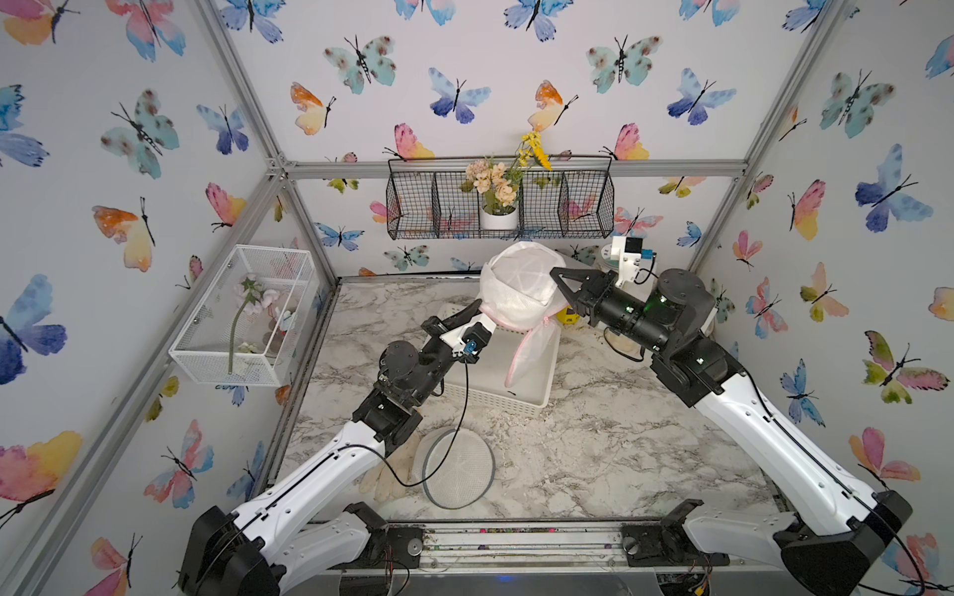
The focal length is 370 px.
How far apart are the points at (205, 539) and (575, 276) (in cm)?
56.8
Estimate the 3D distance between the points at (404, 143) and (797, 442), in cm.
95.5
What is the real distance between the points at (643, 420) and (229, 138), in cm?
114.9
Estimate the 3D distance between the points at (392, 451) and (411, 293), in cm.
71.0
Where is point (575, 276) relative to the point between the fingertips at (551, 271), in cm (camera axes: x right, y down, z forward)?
3.6, 1.0, -1.5
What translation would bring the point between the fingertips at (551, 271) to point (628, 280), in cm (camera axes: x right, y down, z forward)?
11.4, 1.8, -3.3
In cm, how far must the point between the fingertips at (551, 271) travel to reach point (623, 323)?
14.4
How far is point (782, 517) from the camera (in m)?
0.507
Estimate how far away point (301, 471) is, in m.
0.468
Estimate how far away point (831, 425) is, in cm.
75.4
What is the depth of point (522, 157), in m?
0.860
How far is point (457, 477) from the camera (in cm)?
80.1
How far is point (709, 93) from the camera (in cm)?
84.7
